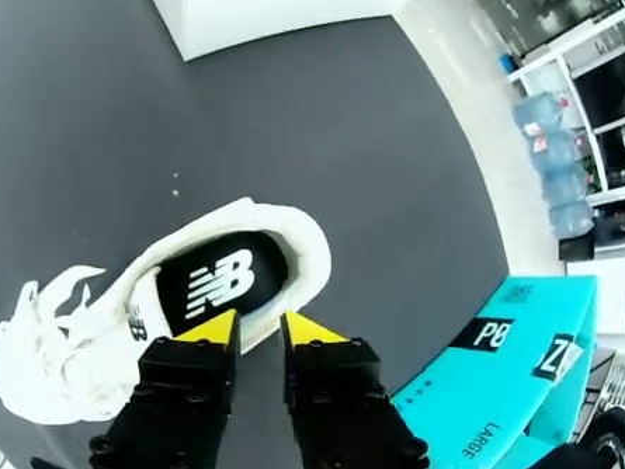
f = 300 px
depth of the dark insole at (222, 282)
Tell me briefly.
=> 0.19 m from the camera.
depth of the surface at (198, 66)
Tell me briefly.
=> 0.23 m from the camera.
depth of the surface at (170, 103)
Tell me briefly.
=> 0.22 m from the camera.
